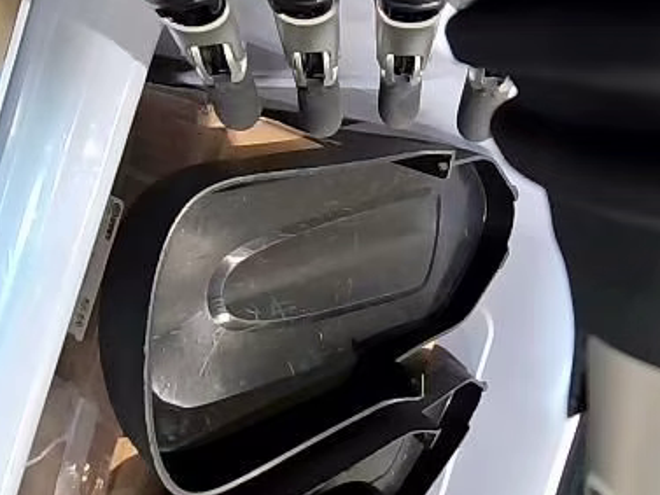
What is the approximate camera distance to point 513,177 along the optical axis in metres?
0.405

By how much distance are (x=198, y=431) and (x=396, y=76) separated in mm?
175

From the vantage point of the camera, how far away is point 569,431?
1.337 feet

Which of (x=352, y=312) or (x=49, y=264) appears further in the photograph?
(x=352, y=312)

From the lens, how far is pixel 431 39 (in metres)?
0.144

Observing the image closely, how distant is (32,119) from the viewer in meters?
0.131

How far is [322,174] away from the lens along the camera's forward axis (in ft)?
0.894

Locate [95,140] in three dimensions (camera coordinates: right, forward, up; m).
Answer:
(-0.056, 0.133, 0.026)

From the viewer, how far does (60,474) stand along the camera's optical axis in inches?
9.99

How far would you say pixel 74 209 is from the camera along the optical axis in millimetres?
135

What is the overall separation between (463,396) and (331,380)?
16.5 centimetres

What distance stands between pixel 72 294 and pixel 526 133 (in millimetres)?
118

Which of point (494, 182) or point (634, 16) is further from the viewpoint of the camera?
point (494, 182)

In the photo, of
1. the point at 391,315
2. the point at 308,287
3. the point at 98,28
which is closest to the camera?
the point at 98,28

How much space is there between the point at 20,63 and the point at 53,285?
53mm

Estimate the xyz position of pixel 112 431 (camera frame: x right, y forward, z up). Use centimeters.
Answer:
(-9.4, 24.3, -7.9)

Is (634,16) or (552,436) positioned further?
(552,436)

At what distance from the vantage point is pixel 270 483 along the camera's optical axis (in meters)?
0.245

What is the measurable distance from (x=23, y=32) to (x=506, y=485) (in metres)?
0.426

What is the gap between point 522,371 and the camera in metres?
0.424

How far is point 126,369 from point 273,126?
0.387 ft

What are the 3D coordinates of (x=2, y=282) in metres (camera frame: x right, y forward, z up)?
(-0.078, 0.134, -0.008)

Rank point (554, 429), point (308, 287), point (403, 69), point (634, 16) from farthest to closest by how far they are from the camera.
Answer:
point (554, 429)
point (308, 287)
point (403, 69)
point (634, 16)
